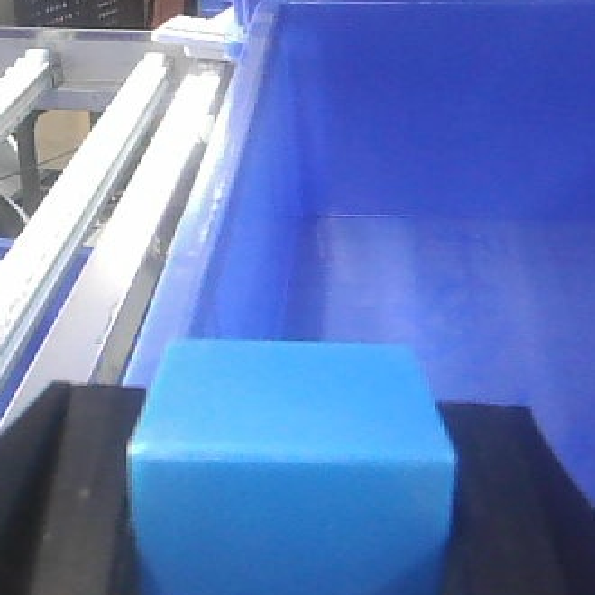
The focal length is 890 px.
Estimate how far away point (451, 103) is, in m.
0.624
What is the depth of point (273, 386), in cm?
10.1
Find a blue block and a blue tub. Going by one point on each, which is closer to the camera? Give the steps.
Blue block: pixel (289, 523), depth: about 8.9 cm
Blue tub: pixel (523, 287), depth: about 59.5 cm
Depths: 8.9 < 59.5
Closer: blue block
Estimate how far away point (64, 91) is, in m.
1.146
